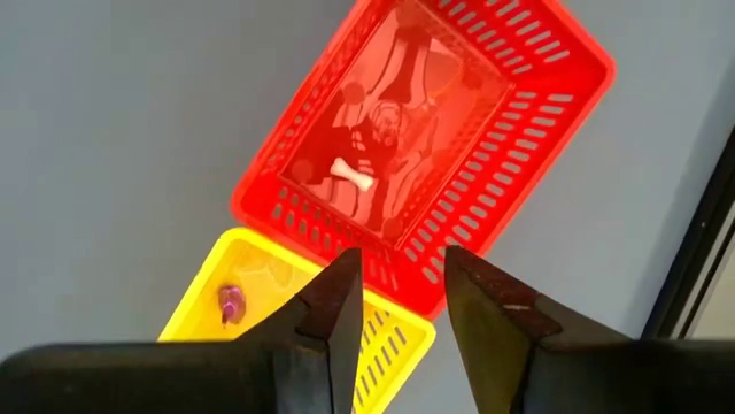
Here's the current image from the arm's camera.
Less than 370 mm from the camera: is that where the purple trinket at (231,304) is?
Yep
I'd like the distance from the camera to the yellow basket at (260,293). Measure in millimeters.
Around 221 mm
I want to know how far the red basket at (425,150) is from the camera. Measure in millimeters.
Around 219 mm
